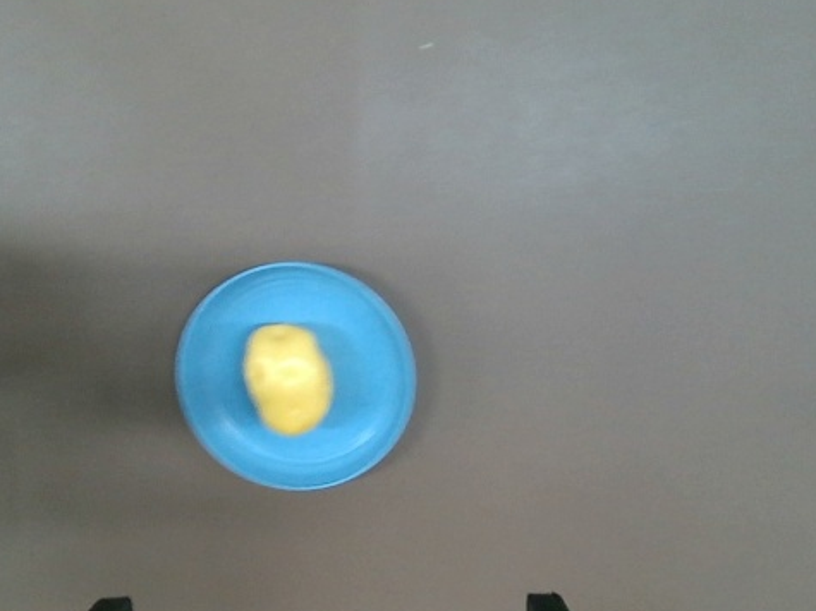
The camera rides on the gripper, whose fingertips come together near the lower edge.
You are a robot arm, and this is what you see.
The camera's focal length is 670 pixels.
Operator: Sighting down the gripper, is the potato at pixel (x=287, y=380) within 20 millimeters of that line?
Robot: No
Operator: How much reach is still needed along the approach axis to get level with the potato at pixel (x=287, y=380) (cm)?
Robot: 35.8 centimeters from the fingertips.
